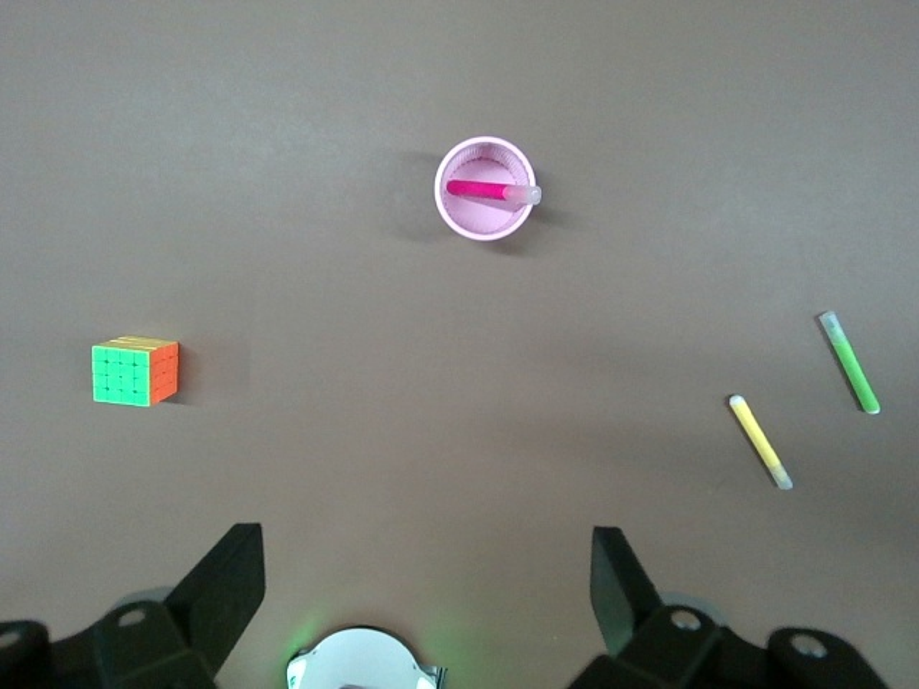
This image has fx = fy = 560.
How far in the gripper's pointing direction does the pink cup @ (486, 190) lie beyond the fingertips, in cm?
~37.5 centimeters.
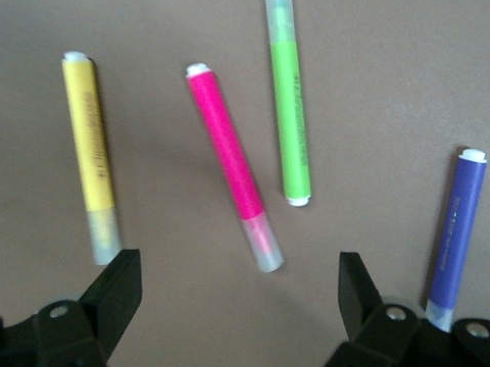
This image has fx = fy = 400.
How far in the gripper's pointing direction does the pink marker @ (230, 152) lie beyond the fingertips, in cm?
~7.3 centimeters.
